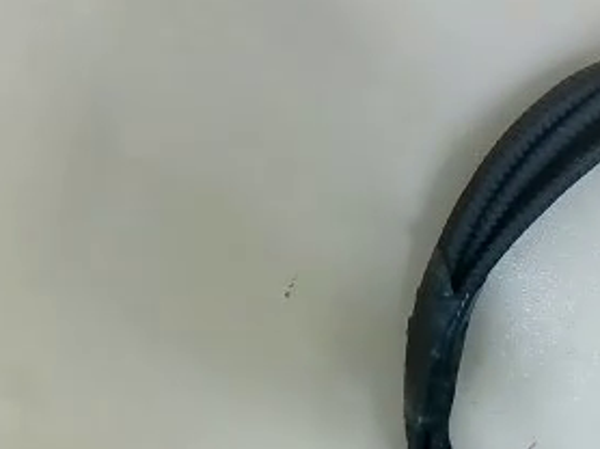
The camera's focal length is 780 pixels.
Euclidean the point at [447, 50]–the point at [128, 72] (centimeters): 7
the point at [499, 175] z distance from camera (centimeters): 16
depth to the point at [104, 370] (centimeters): 18
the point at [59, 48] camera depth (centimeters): 16
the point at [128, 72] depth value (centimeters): 17
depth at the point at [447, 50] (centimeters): 16
